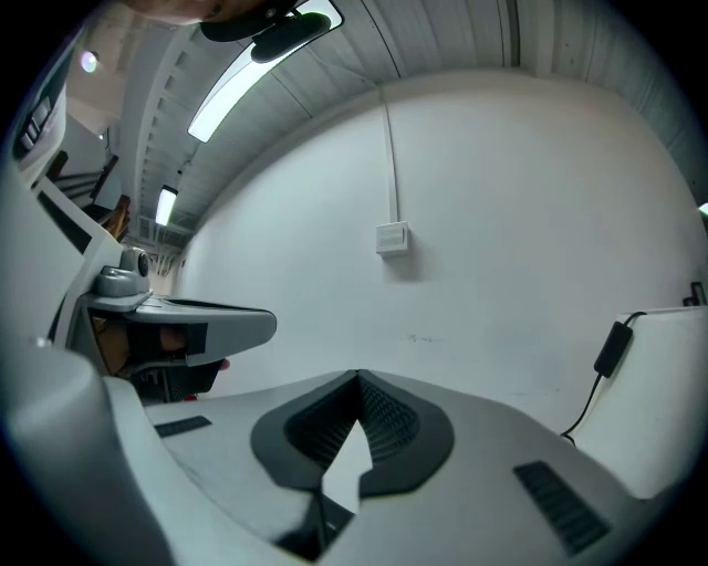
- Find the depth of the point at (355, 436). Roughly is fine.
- 40 cm
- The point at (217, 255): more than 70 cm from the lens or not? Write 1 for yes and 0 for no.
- 1
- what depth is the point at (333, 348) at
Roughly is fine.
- 50 cm
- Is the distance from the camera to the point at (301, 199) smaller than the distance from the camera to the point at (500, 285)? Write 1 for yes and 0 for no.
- 0
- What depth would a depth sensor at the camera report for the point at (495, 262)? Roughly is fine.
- 34 cm
